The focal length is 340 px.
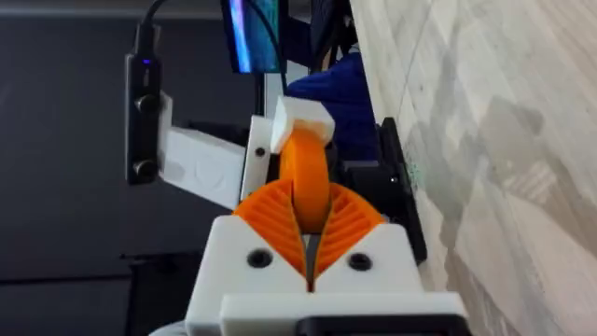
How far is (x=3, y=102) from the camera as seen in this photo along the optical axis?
2.554 metres

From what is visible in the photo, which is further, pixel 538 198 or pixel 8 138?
pixel 8 138

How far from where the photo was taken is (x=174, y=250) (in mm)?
2115

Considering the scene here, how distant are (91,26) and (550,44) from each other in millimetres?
3401

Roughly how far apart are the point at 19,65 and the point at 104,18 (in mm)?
745

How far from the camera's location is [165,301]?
6.294 ft

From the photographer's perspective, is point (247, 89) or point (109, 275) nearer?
point (109, 275)

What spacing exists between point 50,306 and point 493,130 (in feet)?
8.579

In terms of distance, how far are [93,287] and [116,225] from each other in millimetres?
391

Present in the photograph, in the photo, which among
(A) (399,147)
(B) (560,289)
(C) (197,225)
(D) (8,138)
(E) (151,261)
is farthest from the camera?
(D) (8,138)

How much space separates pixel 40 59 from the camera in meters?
2.704

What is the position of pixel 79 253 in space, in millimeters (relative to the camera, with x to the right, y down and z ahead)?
(-1411, 571, 2156)

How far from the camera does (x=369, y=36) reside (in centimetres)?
60.7

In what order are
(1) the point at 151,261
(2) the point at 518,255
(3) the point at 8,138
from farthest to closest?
(3) the point at 8,138 > (1) the point at 151,261 > (2) the point at 518,255

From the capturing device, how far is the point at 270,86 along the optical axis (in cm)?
247.0

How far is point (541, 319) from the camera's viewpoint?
0.223 m

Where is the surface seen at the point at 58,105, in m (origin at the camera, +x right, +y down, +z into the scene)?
(-1.822, -0.436, 2.538)

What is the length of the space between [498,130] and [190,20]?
307.5 cm

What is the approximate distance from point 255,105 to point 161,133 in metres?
2.220

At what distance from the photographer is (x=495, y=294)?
0.879 ft

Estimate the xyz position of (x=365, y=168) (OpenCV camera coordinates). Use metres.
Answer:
(0.084, 0.007, 0.459)

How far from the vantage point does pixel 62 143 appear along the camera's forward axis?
2.421 meters

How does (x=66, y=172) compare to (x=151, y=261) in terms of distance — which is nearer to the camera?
(x=151, y=261)
